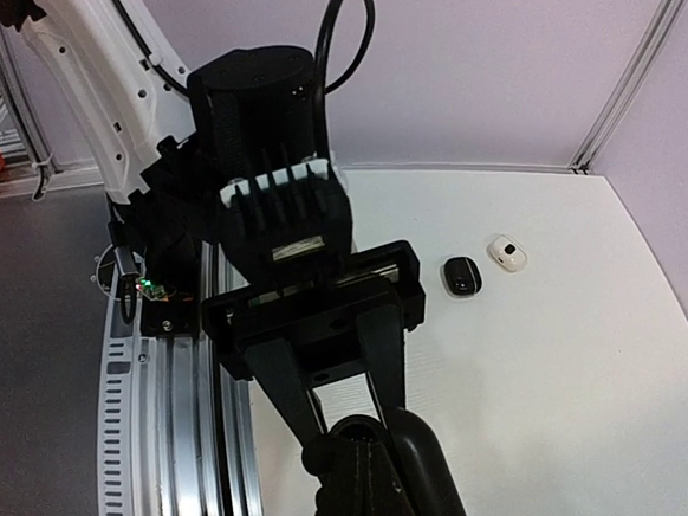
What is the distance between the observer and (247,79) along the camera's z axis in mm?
176

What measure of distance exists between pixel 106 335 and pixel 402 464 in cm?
41.7

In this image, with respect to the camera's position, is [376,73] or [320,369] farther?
[376,73]

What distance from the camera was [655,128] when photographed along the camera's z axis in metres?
0.549

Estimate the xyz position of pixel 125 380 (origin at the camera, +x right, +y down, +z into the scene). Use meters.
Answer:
(-0.238, 0.133, 0.383)

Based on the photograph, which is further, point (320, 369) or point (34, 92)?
point (34, 92)

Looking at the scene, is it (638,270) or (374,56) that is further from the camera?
(638,270)

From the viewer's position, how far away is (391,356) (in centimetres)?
15.3

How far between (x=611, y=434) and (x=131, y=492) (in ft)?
1.810

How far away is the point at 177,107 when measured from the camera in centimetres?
24.3

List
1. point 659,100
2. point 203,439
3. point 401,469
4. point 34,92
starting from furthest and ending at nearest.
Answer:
point 659,100 → point 34,92 → point 203,439 → point 401,469

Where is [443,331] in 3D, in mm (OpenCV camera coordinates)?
(118, 88, 463)

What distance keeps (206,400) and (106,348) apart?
136 millimetres

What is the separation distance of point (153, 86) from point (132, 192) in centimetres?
12.7

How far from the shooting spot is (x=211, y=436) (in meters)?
0.365

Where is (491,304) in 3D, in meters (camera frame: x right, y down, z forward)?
(0.188, 0.060, 0.492)

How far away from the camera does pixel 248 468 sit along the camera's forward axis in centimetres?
35.3

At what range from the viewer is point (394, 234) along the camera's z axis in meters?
0.542

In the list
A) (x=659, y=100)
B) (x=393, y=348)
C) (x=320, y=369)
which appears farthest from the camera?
(x=659, y=100)

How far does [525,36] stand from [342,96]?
0.303m

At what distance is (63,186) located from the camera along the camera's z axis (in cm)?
52.7

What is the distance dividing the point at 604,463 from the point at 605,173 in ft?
1.901

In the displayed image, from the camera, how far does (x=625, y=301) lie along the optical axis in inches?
20.42
